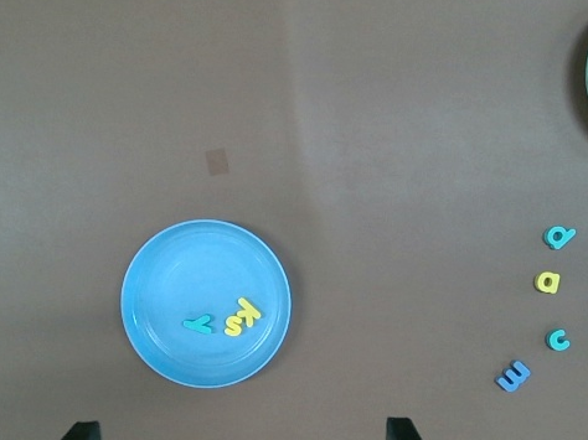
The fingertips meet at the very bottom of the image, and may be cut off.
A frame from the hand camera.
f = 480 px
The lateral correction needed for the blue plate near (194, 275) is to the left.
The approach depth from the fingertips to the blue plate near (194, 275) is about forty-one centimetres.
